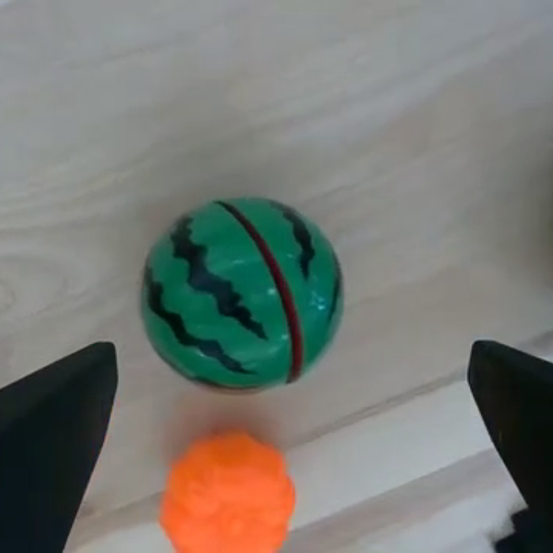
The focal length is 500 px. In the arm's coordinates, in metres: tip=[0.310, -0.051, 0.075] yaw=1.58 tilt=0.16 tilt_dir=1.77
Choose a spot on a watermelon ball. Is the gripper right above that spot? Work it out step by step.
Watermelon ball: pixel (240, 301)
Where the gripper would land: (277, 325)
Offset right in the picture ≈ -0.009 m
Offset up in the picture ≈ 0.007 m
Picture right, in the arm's axes = (cos(yaw), sin(yaw)) = (cos(1.58), sin(1.58)) = (-0.009, 1.000)
Picture up, in the arm's axes = (-sin(yaw), cos(yaw)) = (-1.000, -0.009)
Move = offset right × picture right + offset up × picture up = -0.009 × (-0.009, 1.000) + 0.007 × (-1.000, -0.009) = (-0.007, -0.009) m
Goal = tip + move = (0.310, -0.051) + (-0.007, -0.009) = (0.303, -0.060) m
Length of the move = √((-0.007)² + (-0.009)²) = 0.011 m
Lined up (within 0.02 m)? 0.011 < 0.02, so yes
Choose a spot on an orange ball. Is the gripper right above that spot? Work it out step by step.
Orange ball: pixel (229, 496)
Where the gripper would land: (277, 325)
Offset right in the picture ≈ -0.011 m
Offset up in the picture ≈ -0.073 m
Picture right, in the arm's axes = (cos(yaw), sin(yaw)) = (cos(1.58), sin(1.58)) = (-0.009, 1.000)
Picture up, in the arm's axes = (-sin(yaw), cos(yaw)) = (-1.000, -0.009)
Move = offset right × picture right + offset up × picture up = -0.011 × (-0.009, 1.000) + (-0.073) × (-1.000, -0.009) = (0.073, -0.010) m
Goal = tip + move = (0.310, -0.051) + (0.073, -0.010) = (0.383, -0.061) m
Length of the move = √(0.073² + (-0.010)²) = 0.074 m
Lined up (within 0.02 m)? 0.074 ≥ 0.02, so no
